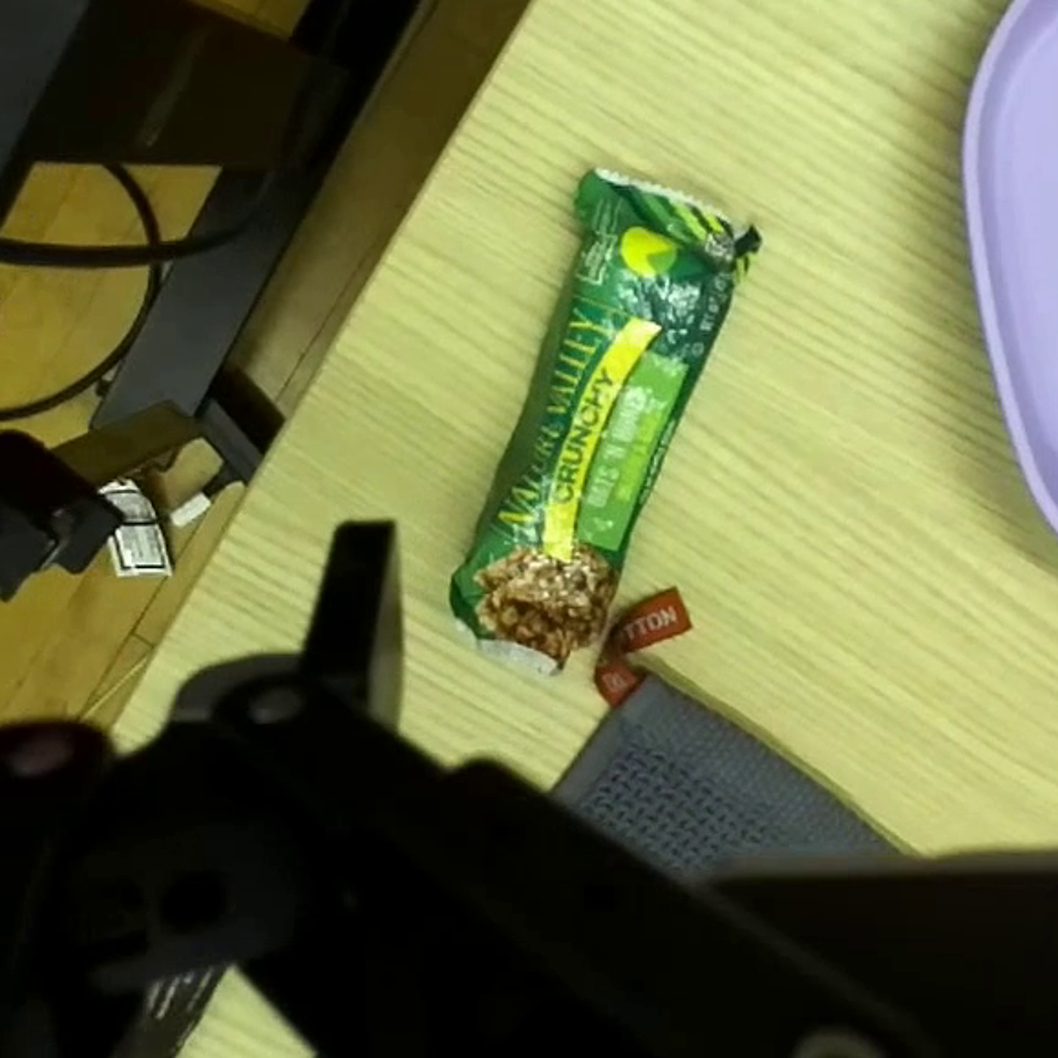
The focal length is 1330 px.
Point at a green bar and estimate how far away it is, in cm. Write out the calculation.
Position in the image: (603, 421)
Edge pixels: (493, 655), (679, 192)
Apparent span = sqrt((679 - 493)^2 + (655 - 192)^2) = 499 px
Actual span ≈ 13.3 cm
Depth = focal length * actual span / apparent span = 1330 * 13.3 / 499 = 35.4 cm
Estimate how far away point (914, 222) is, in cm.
35.3
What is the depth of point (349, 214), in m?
1.107
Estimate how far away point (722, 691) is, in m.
0.378
